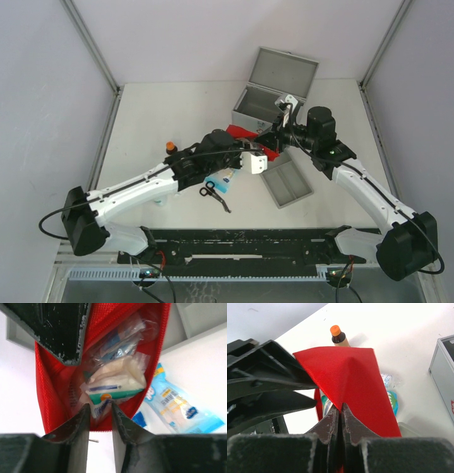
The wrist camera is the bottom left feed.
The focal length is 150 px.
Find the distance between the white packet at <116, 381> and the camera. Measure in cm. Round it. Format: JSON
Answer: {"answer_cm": 12}
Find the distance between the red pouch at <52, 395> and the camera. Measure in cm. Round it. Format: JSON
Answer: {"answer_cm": 10}
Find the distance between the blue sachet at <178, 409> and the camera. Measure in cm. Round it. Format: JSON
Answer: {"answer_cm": 30}
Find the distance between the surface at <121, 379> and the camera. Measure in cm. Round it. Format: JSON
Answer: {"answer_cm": 12}
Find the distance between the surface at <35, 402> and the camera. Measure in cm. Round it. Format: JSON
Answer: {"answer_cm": 59}
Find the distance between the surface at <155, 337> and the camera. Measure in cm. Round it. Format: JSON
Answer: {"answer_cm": 12}
